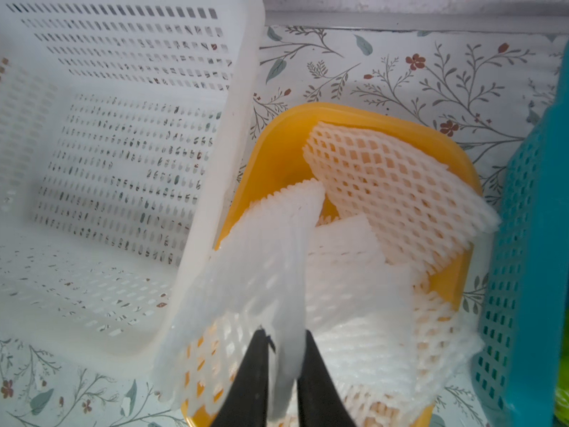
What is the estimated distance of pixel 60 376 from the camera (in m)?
0.263

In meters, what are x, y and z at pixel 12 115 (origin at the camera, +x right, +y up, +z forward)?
(-0.333, 0.112, 0.286)

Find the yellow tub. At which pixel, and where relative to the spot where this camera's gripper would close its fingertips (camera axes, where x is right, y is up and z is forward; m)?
(276, 148), offset (-0.006, 0.102, 0.113)

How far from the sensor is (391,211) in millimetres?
165

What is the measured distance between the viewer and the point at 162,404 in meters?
0.238

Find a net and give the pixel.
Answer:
(268, 258)

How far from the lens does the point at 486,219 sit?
13.7 centimetres

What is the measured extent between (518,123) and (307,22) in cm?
24.8

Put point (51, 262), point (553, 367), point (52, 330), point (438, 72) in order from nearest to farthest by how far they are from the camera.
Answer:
point (553, 367), point (52, 330), point (438, 72), point (51, 262)

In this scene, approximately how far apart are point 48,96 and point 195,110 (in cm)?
20.8

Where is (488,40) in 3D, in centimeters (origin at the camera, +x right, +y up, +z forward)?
(20.9, 16.5, 24.2)

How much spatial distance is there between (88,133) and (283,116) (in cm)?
28.2

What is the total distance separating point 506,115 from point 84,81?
0.498m

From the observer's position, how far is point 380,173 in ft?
0.568

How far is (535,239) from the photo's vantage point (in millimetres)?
115

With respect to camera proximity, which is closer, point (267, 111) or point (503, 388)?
point (503, 388)

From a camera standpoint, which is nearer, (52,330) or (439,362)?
(439,362)

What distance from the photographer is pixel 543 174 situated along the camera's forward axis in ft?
0.393

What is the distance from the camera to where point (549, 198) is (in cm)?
11.7
